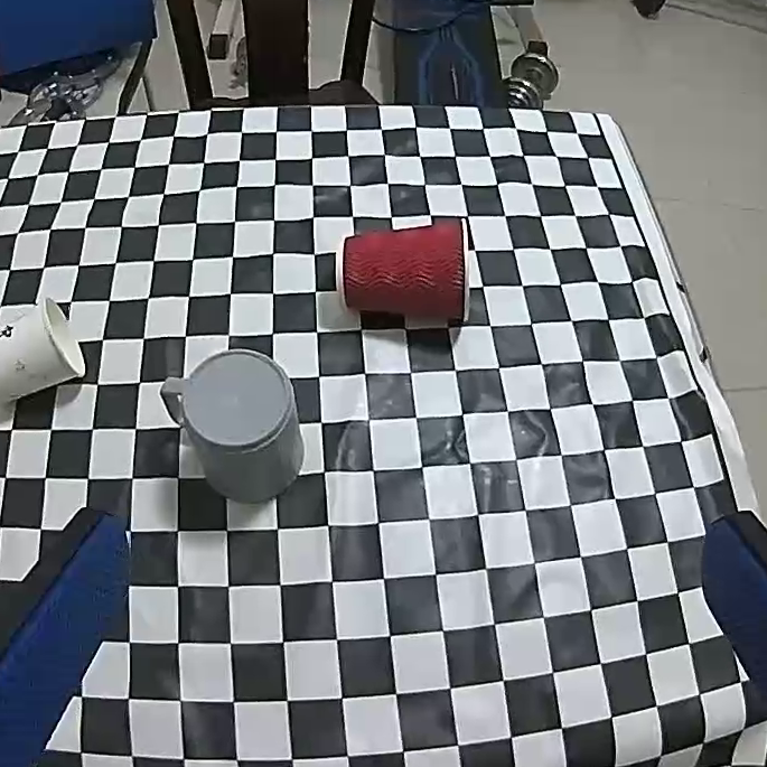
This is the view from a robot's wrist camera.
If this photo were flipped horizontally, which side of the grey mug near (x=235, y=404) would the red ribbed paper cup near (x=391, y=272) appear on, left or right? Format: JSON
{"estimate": "left"}
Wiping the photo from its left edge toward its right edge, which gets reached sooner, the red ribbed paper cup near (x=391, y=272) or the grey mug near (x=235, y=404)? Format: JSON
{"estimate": "the grey mug"}
